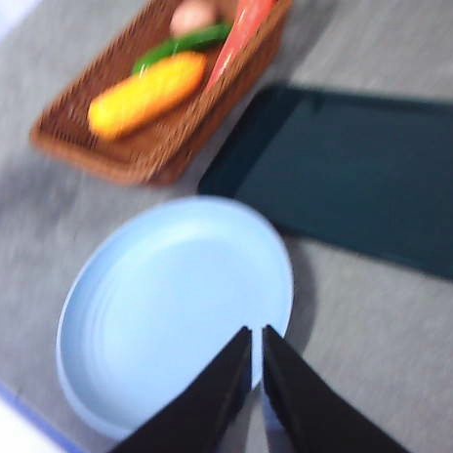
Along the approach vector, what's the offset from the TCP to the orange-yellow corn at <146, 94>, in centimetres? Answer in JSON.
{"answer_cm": 36.7}
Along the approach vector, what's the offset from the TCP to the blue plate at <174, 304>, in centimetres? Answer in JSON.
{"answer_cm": 21.8}
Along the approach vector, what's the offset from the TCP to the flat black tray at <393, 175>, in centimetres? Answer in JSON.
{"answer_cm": 24.4}
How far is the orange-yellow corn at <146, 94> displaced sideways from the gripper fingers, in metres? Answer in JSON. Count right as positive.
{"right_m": -0.110}
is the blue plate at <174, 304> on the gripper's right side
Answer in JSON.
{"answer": false}
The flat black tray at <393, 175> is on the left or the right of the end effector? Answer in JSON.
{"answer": "right"}
